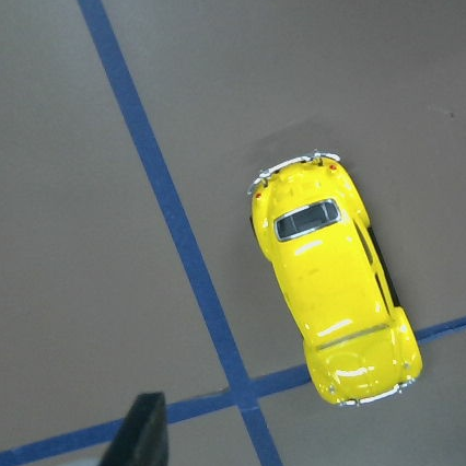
The sideways and vertical offset from the gripper's axis to the yellow beetle car near <311, 222> is 0.0 cm left and 5.3 cm up.
The gripper's remaining advance to be level with the yellow beetle car near <311, 222> is 4.1 cm.
